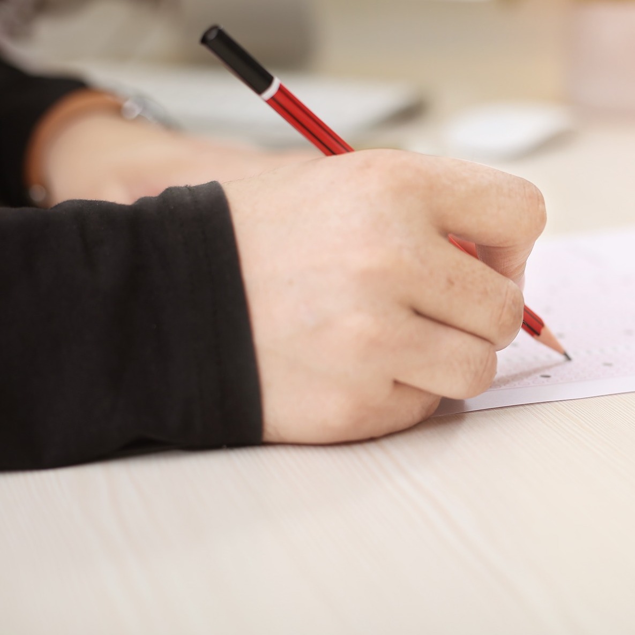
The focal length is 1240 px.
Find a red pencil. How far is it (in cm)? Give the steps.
Pixel: (321, 134)
Edge pixels: (207, 32), (569, 359)
Size in pixels = sqrt((569 - 207)^2 + (359 - 32)^2) = 488 px
Real size: about 15.8 cm
Depth = focal length * real size / size in pixels = 1240 * 15.8 / 488 = 40.1 cm
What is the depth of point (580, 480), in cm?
38.3
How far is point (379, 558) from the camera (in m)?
0.350
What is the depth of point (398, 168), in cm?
39.5
